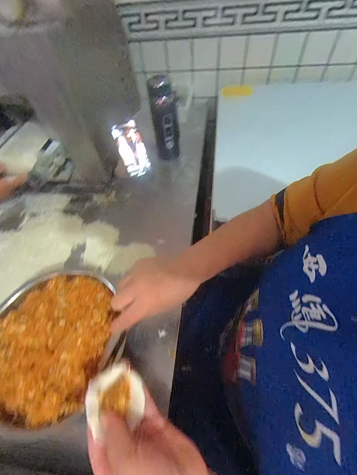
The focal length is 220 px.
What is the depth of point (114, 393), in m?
0.245
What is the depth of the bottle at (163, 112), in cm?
64.6
